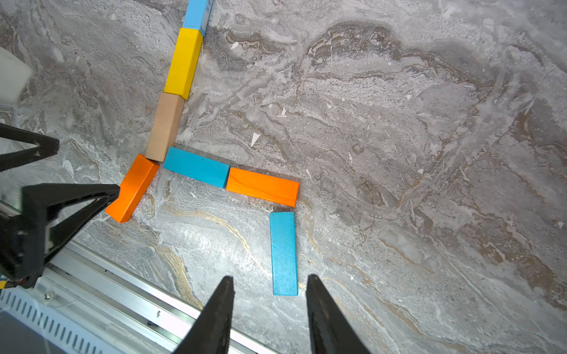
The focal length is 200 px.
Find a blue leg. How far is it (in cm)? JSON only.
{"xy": [283, 254], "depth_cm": 23.8}
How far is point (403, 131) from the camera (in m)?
0.24
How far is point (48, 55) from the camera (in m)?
0.34
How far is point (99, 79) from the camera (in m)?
0.32
